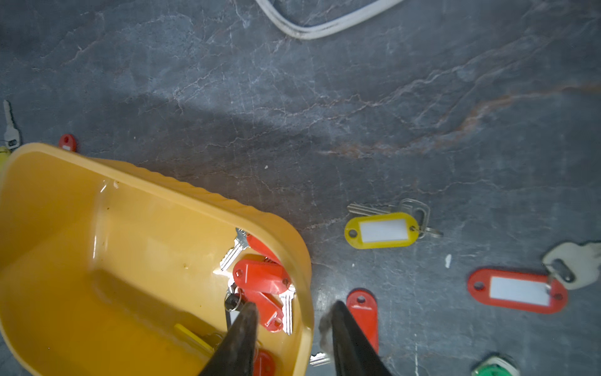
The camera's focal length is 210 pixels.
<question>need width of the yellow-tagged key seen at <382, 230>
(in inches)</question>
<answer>That'd be about 0.9 in.</answer>
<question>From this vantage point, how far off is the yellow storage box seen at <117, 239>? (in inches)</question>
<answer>The depth is 8.3 in.</answer>
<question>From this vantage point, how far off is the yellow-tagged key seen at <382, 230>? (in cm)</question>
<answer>It's 14.8 cm away.</answer>
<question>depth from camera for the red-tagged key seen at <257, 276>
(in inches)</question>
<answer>I'd say 6.5 in.</answer>
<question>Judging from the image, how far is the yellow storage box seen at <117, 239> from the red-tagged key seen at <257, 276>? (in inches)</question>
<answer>Best guess: 6.2 in.</answer>
